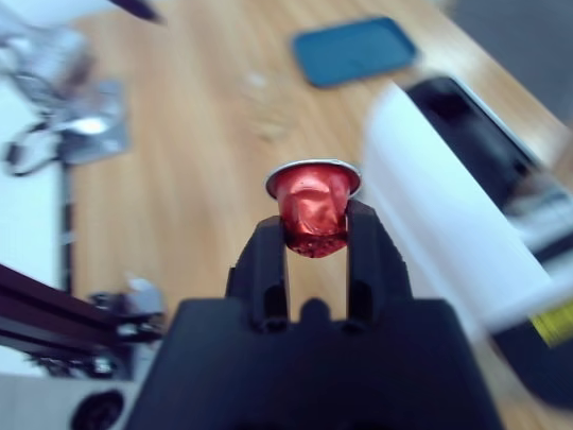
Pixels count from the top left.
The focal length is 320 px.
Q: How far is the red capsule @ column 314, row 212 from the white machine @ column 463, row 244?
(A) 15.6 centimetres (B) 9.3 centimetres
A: A
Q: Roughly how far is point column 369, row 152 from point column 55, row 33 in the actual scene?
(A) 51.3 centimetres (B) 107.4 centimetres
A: A
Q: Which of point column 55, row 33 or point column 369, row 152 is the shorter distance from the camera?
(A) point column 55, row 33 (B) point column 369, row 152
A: B
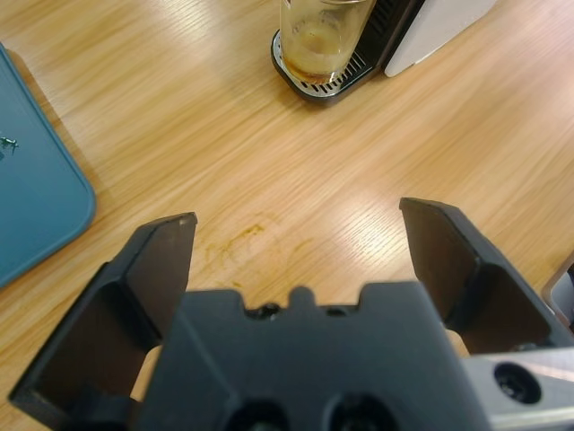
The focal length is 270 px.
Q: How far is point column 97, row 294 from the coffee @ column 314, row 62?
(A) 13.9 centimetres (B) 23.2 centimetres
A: B
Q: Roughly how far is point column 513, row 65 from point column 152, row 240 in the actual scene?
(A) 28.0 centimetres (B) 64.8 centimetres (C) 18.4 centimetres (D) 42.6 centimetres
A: D
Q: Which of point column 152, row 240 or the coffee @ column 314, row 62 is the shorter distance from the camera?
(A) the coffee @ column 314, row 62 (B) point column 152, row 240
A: B
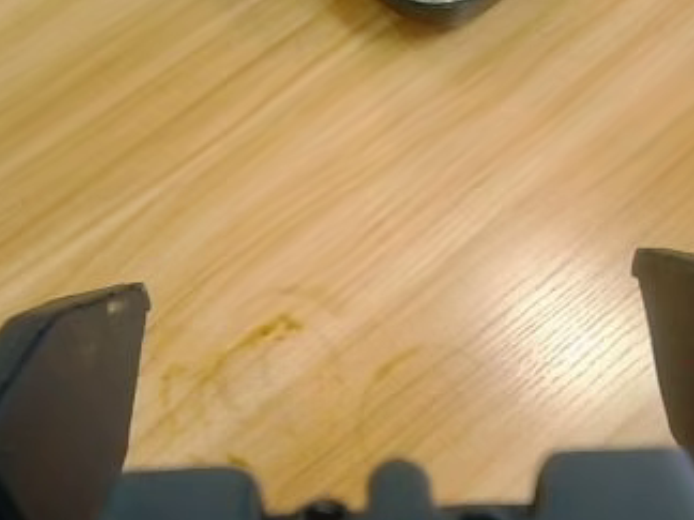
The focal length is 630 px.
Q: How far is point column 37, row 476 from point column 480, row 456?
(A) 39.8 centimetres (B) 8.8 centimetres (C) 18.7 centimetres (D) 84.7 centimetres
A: C
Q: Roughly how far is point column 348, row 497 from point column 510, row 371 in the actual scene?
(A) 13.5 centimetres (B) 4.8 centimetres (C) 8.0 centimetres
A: C
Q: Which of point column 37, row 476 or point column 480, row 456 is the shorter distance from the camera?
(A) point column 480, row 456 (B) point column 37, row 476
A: B
